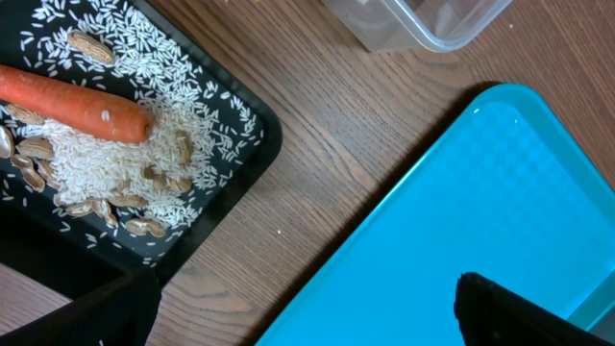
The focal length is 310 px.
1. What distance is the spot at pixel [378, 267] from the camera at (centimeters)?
29.5 cm
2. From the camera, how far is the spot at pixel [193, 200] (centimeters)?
24.7 cm
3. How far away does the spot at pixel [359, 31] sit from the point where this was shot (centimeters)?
23.7 cm
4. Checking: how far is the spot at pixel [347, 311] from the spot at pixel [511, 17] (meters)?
0.303 m
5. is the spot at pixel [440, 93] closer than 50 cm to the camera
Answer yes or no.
Yes
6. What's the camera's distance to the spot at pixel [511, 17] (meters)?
0.267 m
